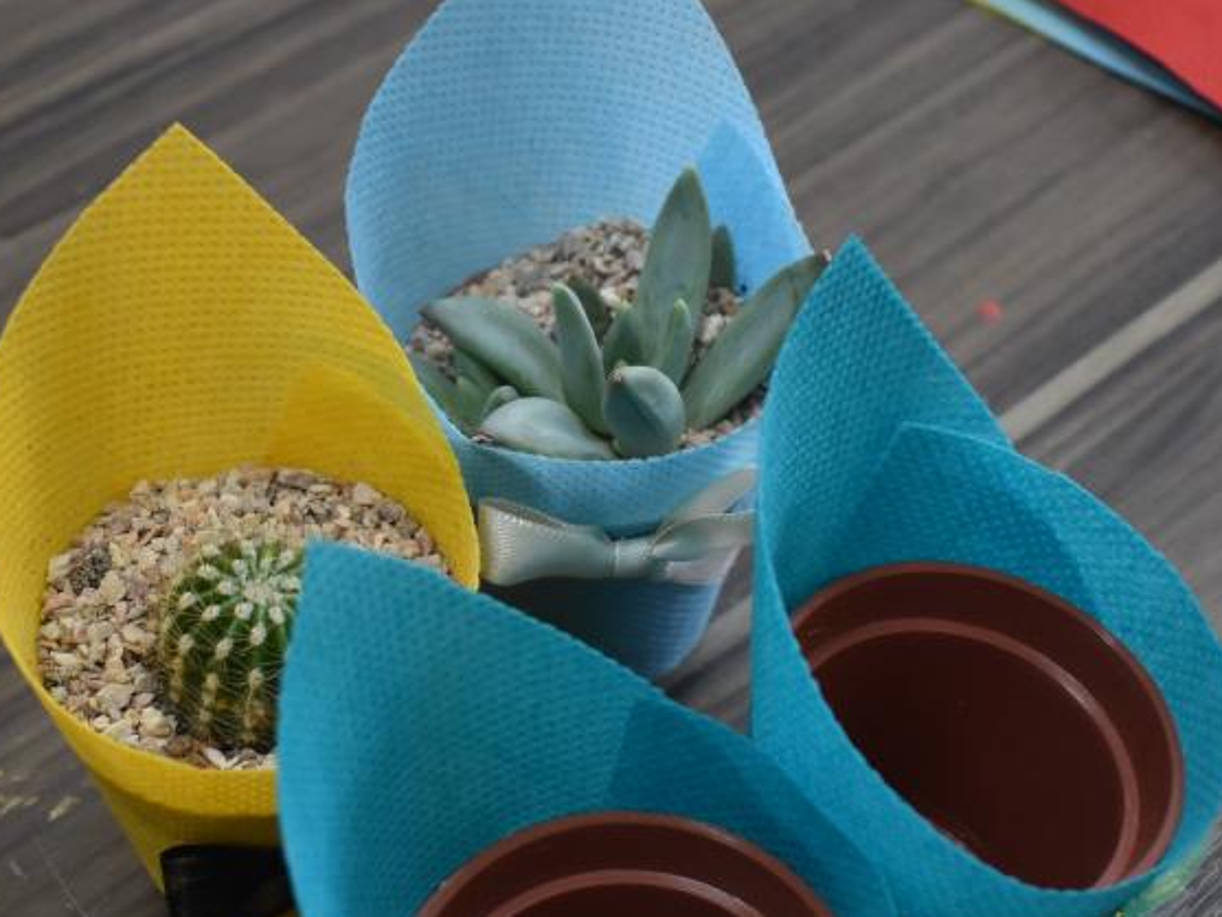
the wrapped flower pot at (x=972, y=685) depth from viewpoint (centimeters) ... 48
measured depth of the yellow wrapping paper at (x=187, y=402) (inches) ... 20
